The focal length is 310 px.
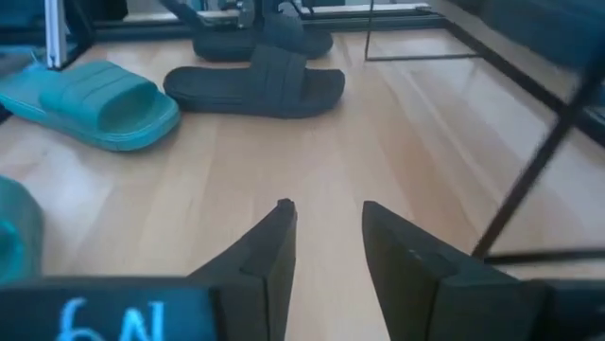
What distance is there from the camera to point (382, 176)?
0.312 metres

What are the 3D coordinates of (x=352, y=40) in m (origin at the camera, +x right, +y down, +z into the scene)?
(0.093, -0.252, 0.591)

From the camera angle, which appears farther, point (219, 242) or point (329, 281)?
point (219, 242)

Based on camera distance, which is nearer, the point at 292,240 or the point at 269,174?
the point at 292,240

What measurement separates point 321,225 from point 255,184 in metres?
0.083

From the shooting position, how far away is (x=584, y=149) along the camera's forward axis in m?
0.333

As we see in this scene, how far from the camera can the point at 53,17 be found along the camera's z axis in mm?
537

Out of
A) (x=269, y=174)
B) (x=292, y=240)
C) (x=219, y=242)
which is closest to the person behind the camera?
(x=292, y=240)

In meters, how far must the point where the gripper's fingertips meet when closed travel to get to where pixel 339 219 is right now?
0.167

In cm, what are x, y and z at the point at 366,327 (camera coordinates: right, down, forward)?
(4.2, 10.5, 20.4)

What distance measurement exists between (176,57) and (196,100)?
0.726ft

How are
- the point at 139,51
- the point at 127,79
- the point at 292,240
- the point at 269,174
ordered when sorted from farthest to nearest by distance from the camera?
the point at 139,51 → the point at 127,79 → the point at 269,174 → the point at 292,240

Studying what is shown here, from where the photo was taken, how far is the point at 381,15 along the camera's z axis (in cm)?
62.9

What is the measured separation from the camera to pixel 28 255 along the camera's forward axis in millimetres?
225

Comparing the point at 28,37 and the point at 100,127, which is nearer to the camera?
the point at 100,127

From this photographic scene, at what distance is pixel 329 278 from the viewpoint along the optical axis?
0.758ft

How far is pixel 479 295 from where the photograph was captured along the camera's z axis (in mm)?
44

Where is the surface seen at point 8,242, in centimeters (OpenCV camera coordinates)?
(-21.3, 5.2, 21.7)

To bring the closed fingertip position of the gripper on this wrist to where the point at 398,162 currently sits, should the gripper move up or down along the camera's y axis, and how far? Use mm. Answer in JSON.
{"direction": "up", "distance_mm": 27}

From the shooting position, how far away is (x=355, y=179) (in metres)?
0.309

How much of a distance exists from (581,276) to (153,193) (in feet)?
1.211

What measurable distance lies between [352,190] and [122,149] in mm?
254

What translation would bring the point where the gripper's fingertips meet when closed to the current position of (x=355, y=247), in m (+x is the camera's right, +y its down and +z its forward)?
(0.032, 0.045, 0.141)

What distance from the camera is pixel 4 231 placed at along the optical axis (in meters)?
0.215

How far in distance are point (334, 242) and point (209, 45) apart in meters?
0.426

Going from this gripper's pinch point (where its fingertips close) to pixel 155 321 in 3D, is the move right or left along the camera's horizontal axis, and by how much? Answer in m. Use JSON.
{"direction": "left", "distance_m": 0.028}

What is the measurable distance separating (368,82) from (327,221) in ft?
0.884
